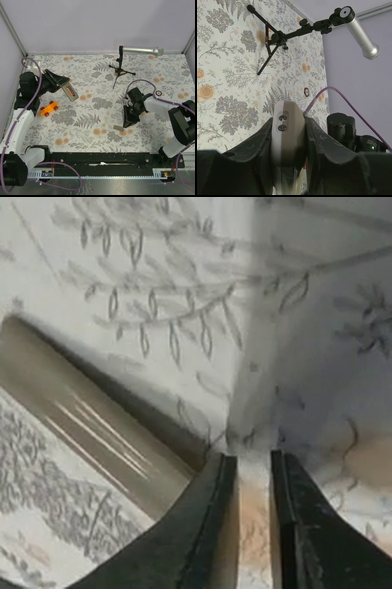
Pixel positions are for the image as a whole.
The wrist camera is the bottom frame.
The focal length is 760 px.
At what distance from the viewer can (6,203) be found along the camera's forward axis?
0.430 feet

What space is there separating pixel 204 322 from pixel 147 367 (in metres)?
0.021

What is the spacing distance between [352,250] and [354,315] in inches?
0.48

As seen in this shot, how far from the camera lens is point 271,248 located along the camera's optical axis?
0.110m

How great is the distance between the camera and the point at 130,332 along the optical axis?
5.55 inches

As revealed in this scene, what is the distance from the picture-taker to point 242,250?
0.114 m

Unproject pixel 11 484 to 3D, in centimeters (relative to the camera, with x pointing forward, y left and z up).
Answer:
(21.8, 5.1, -2.6)

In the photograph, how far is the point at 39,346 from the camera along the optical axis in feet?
0.518

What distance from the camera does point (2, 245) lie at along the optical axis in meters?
0.140

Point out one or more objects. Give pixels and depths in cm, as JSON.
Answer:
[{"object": "cover", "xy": [77, 415], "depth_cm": 16.5}]

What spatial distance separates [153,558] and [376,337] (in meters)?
0.048

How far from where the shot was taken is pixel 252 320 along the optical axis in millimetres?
124

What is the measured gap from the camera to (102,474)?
0.179 m

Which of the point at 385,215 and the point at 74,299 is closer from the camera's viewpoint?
the point at 385,215

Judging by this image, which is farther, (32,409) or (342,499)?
(32,409)

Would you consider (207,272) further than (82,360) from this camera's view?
No

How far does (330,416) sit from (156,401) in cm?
3.8

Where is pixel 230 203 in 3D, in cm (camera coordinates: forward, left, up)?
(10.8, -0.5, 2.7)
